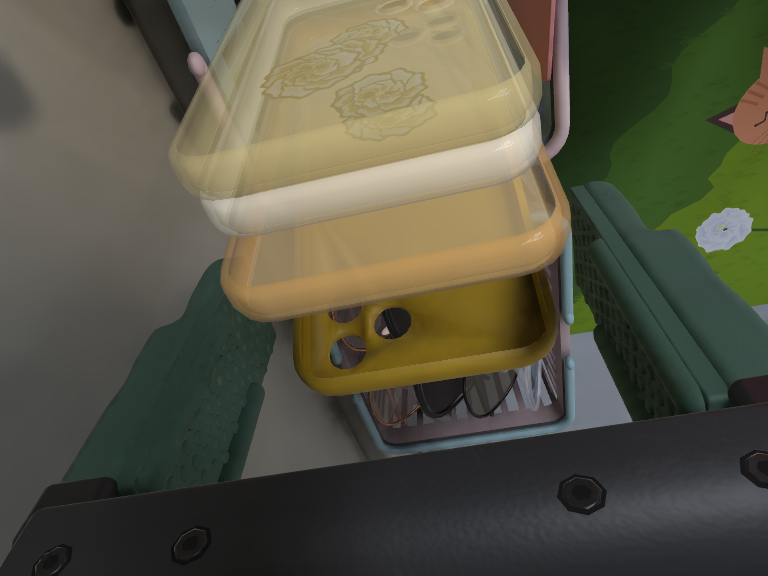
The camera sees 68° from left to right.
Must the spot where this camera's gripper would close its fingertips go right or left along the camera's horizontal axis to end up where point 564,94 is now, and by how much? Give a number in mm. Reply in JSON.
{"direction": "right", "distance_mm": 48}

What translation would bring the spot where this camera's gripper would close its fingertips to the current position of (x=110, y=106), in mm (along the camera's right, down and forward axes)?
(-82, -44, 1)

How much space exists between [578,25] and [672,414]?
0.188 m

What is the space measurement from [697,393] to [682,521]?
31 mm

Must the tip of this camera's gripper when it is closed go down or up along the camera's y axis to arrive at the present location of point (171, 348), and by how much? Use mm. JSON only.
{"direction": "down", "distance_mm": 18}

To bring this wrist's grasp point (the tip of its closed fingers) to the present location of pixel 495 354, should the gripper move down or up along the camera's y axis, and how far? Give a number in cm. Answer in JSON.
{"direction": "down", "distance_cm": 2.3}

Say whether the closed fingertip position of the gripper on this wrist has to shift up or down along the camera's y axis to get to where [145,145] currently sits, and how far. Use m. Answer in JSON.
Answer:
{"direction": "up", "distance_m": 0.037}

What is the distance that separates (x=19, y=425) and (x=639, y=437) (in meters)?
0.106

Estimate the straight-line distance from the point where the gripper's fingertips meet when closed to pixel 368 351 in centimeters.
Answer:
2.8

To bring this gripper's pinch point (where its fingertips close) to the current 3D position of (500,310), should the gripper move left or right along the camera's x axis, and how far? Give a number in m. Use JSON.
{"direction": "right", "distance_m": 0.026}

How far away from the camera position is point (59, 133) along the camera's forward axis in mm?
132

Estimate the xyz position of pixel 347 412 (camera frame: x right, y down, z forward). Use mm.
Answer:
(-20, 70, 317)

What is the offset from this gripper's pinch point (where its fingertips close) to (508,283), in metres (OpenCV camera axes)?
(0.029, 0.004, 0.011)

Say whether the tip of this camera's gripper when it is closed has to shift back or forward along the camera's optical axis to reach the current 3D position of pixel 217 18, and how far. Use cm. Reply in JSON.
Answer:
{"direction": "forward", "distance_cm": 2.2}

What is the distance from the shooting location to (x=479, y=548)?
0.056 m

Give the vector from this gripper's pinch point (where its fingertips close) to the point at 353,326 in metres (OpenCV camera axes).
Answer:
(-0.016, 0.017, 0.015)

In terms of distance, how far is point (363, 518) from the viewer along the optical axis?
0.062 m

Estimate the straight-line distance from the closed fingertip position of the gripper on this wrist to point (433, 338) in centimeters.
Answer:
2.2

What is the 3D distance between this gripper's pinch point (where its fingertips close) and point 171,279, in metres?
0.072

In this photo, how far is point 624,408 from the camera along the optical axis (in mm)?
422
